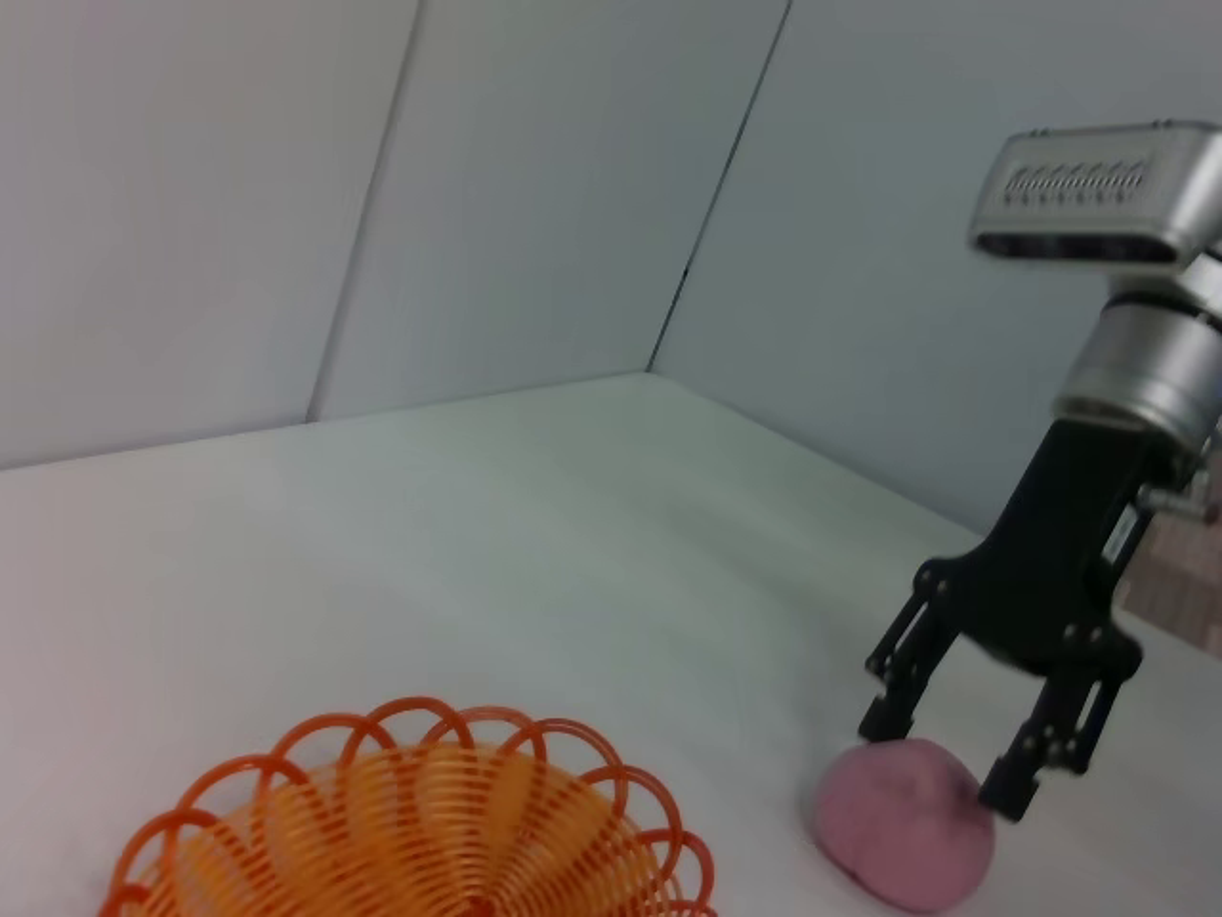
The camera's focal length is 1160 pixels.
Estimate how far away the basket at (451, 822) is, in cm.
32.9
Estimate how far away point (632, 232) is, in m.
0.82
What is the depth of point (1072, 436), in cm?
42.2
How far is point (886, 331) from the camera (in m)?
0.86
